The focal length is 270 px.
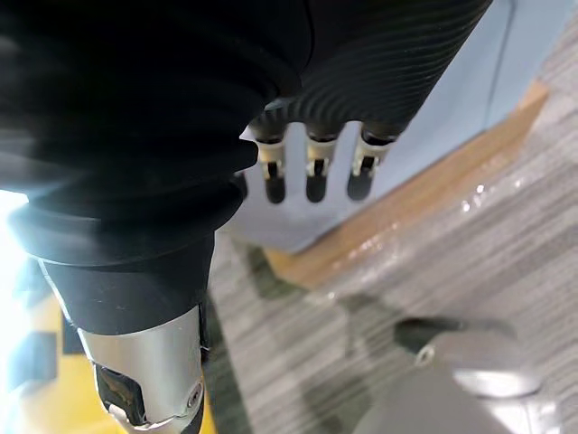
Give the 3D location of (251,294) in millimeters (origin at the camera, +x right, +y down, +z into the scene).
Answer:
(-78, 171, 699)

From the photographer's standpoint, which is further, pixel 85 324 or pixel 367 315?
pixel 367 315

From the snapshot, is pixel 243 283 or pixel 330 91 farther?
pixel 243 283

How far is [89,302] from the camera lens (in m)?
0.063

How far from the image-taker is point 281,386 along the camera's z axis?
1.982ft

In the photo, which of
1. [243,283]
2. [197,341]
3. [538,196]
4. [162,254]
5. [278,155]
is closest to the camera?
[162,254]

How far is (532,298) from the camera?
481 millimetres

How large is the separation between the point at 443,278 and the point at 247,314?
45.0 cm

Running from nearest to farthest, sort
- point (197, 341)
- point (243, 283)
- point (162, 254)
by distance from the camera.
point (162, 254) < point (197, 341) < point (243, 283)

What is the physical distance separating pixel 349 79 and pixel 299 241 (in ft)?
1.362

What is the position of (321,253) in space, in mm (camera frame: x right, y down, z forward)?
(81, 54, 565)

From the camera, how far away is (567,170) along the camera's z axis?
19.91 inches

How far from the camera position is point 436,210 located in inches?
22.72

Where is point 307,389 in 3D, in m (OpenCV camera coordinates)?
(0.055, 0.346, 0.583)

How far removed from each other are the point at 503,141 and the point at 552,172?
0.404 ft

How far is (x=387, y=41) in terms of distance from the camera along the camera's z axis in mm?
59

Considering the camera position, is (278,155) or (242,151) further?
(278,155)

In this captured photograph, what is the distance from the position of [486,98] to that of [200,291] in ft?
1.460

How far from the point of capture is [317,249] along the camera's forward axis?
541 millimetres

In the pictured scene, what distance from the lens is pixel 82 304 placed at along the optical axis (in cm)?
6.3

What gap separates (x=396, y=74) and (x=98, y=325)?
0.321 ft

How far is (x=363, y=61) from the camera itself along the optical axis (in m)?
0.066

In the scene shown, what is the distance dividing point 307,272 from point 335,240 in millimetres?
98
